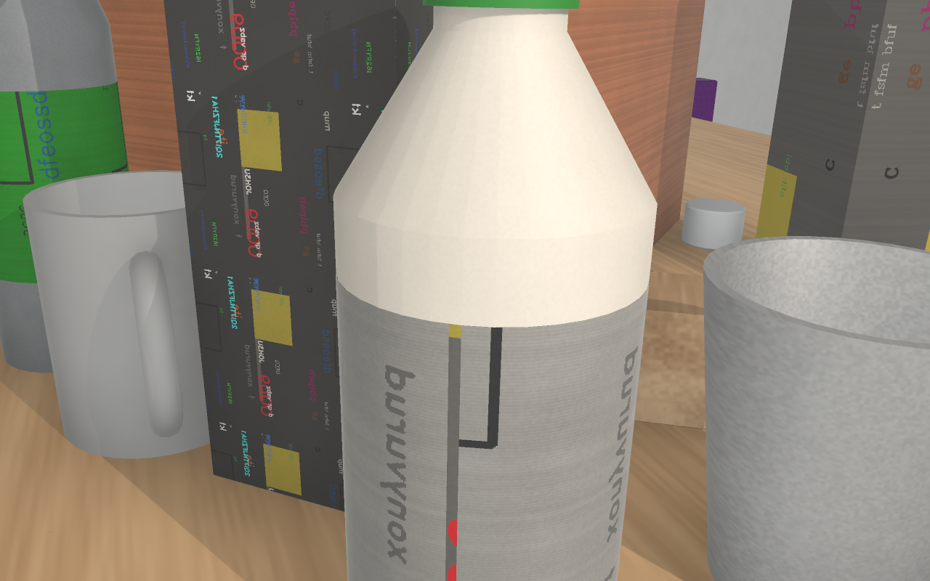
I need to know if the cylinder @ (x=712, y=223) is closer than 400 mm to the camera. no
I need to know if the mug @ (x=104, y=316) is closer than 600 mm to the camera. yes
I need to know if the spot at (x=183, y=338) is closer than 600 mm to the camera. yes
I need to know if the spot at (x=782, y=47) is closer than 6000 mm to the camera. yes
I need to know if the spot at (x=383, y=252) is closer than 110 mm to the camera. no
I need to know if the spot at (x=280, y=553) is closer than 460 mm to the camera. yes
What's the camera depth reading for the spot at (x=868, y=152)? Measure in millimetres. Just the number. 356
